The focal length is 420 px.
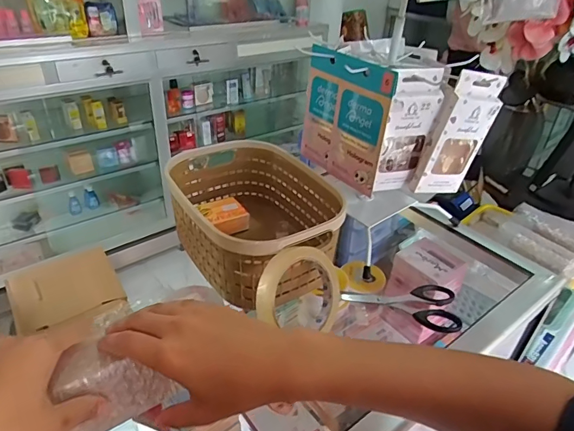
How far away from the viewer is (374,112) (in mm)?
450

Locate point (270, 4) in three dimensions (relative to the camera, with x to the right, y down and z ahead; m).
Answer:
(-0.084, -1.103, 2.221)

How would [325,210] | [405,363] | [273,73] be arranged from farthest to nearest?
[273,73], [325,210], [405,363]

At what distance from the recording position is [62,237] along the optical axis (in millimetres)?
2159

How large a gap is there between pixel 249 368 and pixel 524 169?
1223mm

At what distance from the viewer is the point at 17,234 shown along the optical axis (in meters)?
1.708

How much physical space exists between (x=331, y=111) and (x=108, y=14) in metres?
1.590

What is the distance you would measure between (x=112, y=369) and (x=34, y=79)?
1528 mm

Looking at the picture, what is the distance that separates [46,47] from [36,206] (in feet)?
1.954

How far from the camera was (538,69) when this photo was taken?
3.521ft

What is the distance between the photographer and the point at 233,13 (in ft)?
7.258

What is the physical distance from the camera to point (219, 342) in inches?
11.36

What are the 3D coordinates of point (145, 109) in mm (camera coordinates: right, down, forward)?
(-696, -517, 2081)

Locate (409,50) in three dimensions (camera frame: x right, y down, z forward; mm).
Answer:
(157, -211, 543)

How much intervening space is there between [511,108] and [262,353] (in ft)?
3.745

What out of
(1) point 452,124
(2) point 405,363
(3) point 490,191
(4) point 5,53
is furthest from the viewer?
(4) point 5,53

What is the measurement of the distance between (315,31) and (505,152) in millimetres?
1296

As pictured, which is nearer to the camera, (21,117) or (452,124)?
(452,124)

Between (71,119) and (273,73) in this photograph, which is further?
(273,73)

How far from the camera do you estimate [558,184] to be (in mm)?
1044

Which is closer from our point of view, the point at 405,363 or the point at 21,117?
the point at 405,363

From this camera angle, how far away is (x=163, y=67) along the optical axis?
1.716m

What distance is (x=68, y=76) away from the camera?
1.544 metres
